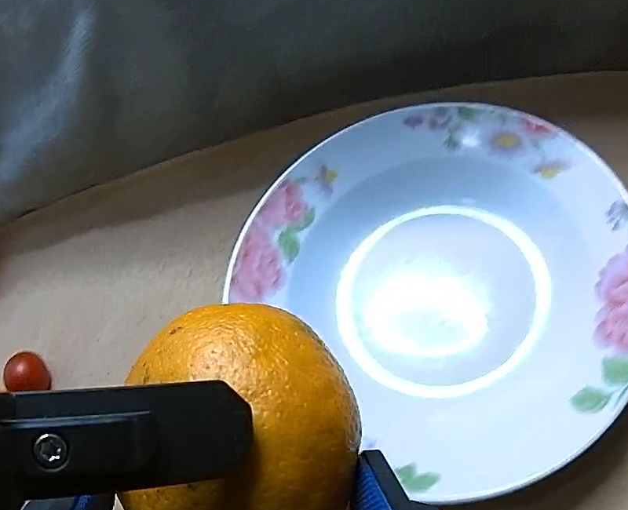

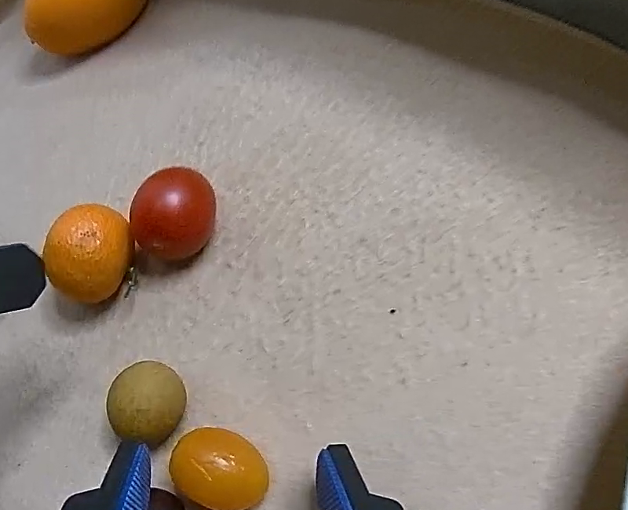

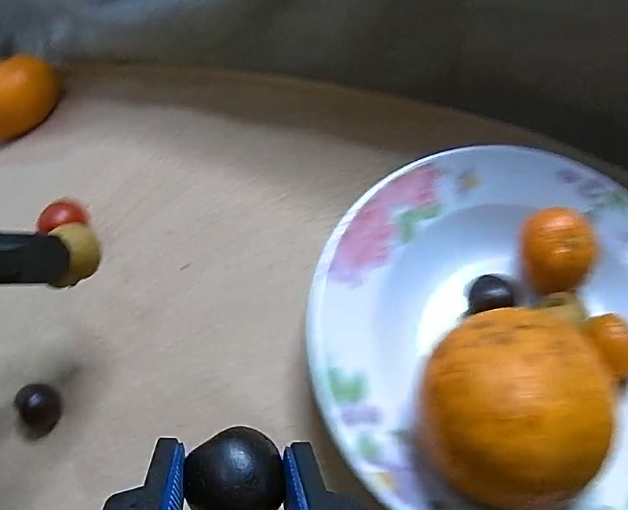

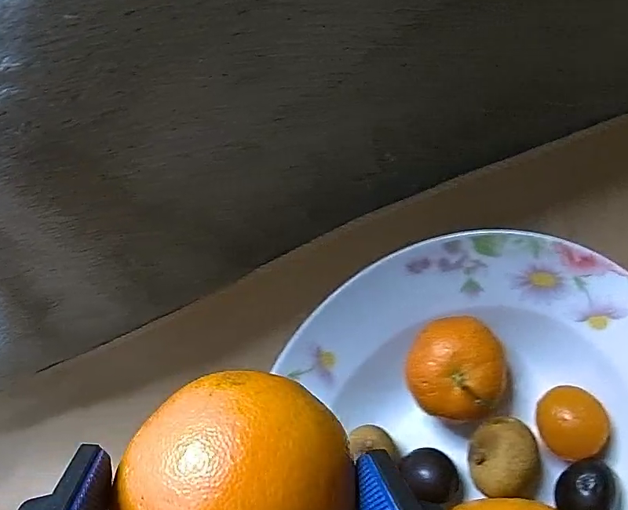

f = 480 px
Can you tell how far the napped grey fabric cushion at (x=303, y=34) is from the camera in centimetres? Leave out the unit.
13.0

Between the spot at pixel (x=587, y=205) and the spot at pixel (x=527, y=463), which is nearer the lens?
spot at pixel (x=527, y=463)

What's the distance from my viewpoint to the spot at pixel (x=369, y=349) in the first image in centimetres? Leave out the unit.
19.8

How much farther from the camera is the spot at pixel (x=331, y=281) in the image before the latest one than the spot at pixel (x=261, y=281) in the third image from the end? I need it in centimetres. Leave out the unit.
3.0

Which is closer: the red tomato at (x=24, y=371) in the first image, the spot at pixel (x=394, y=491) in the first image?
spot at pixel (x=394, y=491) in the first image

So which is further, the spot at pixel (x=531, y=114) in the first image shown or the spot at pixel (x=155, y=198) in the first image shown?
spot at pixel (x=155, y=198) in the first image shown

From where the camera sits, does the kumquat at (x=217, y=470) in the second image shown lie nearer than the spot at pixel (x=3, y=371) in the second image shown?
Yep.

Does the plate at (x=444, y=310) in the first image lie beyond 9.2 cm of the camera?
Yep.

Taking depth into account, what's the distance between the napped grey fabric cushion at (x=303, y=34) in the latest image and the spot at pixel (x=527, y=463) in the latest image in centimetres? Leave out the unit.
14.5

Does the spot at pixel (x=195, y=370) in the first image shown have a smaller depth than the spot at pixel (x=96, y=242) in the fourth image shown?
Yep.

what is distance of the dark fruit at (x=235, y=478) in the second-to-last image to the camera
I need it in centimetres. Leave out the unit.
10.0

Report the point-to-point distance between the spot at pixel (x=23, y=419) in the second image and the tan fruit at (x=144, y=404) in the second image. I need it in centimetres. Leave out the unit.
6.8

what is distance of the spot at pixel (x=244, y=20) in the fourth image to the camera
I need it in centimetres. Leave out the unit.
12.2

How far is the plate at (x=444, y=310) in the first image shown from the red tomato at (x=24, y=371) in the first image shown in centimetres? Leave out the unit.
23.5

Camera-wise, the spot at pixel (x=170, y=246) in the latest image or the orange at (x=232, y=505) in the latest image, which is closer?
orange at (x=232, y=505) in the latest image

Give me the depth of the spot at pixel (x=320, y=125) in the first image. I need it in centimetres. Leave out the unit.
27.2

